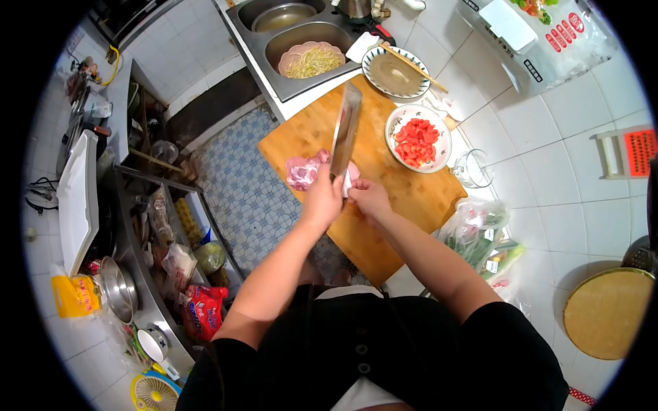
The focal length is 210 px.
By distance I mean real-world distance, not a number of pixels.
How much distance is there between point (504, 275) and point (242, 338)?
62.4cm

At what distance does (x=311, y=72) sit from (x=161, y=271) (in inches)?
41.52

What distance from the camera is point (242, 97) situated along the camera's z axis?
121.4 cm

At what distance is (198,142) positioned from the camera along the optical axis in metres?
1.21

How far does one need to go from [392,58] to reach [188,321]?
1236 millimetres

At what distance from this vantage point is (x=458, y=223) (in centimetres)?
42.8

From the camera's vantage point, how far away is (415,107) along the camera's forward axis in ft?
1.61

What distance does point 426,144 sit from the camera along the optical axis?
490 millimetres

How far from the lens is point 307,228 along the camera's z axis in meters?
0.35

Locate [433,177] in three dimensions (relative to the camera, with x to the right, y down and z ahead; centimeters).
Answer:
(24.0, -7.5, 52.7)

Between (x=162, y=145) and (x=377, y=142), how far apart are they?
1.29 metres

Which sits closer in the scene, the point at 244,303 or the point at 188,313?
the point at 244,303

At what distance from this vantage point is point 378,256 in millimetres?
517

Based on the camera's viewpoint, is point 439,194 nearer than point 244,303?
No

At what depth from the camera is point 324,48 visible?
0.66 m

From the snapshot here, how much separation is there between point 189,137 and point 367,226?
1.43 m

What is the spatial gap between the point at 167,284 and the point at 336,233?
2.779 feet

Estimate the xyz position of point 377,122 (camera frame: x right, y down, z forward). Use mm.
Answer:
(89, -221, 525)

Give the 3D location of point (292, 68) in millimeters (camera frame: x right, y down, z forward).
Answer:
(-199, -532, 676)

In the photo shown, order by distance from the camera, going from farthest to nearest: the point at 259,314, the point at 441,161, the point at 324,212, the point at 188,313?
the point at 188,313 > the point at 441,161 > the point at 324,212 > the point at 259,314

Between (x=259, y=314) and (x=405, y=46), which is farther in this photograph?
(x=405, y=46)

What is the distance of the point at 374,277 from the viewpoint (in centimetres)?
50.6

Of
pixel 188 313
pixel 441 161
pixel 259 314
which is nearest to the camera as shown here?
pixel 259 314
